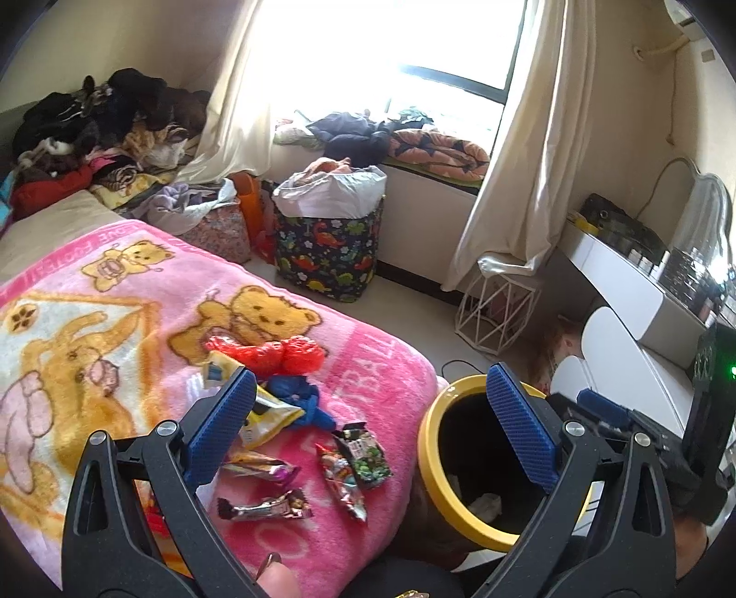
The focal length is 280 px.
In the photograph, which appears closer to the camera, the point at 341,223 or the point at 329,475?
the point at 329,475

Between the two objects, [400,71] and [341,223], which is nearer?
[341,223]

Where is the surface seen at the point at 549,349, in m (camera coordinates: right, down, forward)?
(0.829, 0.259, 1.080)

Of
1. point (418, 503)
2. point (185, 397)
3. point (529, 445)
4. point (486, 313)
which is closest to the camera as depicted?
point (529, 445)

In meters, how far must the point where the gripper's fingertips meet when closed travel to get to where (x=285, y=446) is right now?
0.196

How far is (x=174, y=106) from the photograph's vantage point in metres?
1.089

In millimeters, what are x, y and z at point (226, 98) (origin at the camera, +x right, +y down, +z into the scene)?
(-820, -1124, 1202)

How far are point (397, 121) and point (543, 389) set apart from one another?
5.155 ft

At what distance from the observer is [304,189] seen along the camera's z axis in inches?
42.71

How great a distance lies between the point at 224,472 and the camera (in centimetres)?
20.3

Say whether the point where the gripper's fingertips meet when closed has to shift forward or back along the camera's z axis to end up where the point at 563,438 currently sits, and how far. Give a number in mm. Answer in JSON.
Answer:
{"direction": "back", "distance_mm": 70}

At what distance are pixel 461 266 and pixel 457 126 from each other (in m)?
0.893

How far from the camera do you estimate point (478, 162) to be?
4.119 ft

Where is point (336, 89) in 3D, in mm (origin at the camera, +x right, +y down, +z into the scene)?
(-239, -1551, 1754)

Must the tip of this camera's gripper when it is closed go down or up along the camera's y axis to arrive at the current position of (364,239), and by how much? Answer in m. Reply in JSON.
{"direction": "up", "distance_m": 0.271}

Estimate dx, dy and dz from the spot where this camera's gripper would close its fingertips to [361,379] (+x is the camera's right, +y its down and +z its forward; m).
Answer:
(-0.008, 0.080, 0.235)

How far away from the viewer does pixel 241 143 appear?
141.3 cm

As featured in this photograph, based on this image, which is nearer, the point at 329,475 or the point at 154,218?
the point at 329,475

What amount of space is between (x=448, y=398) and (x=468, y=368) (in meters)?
0.934

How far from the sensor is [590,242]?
81.8 centimetres

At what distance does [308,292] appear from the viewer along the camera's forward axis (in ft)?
4.474

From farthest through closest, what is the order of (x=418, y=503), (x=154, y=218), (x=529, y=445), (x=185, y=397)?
(x=154, y=218) > (x=418, y=503) > (x=185, y=397) > (x=529, y=445)

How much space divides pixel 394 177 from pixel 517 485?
1.419 metres

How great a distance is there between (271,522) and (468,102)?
2335mm

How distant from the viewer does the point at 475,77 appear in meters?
1.553

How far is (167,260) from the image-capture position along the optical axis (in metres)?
0.486

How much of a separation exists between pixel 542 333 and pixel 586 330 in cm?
71.3
